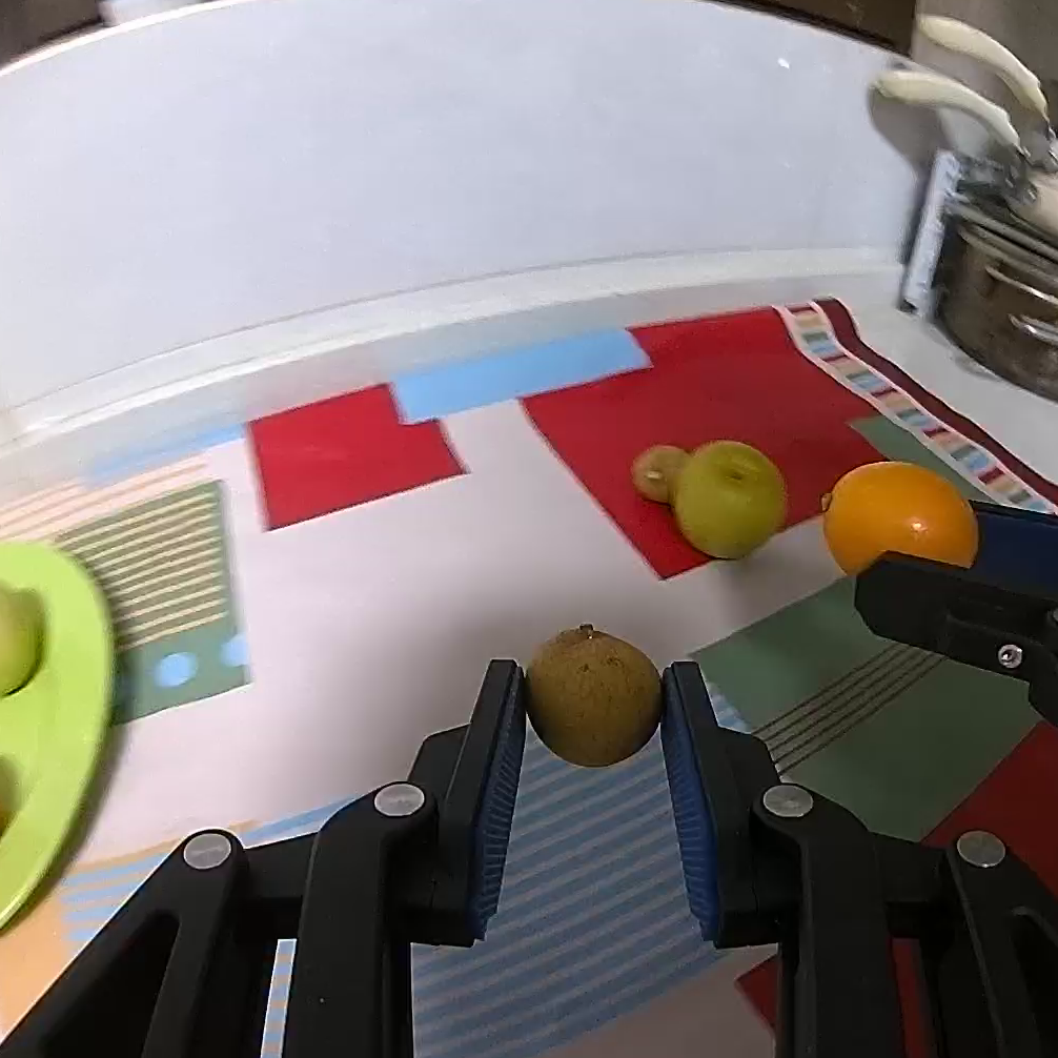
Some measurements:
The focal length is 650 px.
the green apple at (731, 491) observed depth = 26.0 cm
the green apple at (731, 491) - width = 4.7 cm
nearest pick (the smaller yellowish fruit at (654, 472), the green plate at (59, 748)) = The green plate
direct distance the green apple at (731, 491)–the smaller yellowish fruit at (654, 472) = 5.2 cm
